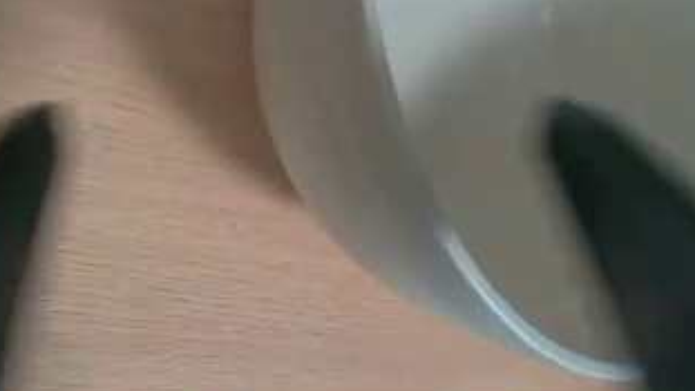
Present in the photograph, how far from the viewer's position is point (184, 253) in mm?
163

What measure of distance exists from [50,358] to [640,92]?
0.165 metres

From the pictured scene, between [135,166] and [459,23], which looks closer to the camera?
[135,166]

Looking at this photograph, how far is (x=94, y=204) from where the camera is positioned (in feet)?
0.487

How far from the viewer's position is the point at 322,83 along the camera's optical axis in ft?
0.415

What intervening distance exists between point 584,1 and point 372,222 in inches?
4.56

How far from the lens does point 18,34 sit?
0.139 m

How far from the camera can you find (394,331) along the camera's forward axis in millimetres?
209

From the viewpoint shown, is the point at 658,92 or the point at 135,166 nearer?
the point at 135,166

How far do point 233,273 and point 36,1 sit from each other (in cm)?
7.6

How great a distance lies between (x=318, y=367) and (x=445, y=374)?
51 mm

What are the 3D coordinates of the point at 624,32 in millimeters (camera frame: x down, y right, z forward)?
(-45, 76, 208)

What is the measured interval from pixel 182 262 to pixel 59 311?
0.031m

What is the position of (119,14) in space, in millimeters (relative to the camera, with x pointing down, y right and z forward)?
(-41, -52, 157)

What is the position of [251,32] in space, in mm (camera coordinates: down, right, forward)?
(-42, -25, 182)

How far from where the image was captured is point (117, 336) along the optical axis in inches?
5.90

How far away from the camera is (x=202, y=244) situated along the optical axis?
0.166 meters

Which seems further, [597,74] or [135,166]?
[597,74]

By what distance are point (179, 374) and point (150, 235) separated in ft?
0.104

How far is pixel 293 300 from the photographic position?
0.185m

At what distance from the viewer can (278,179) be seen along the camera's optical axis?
0.184 m
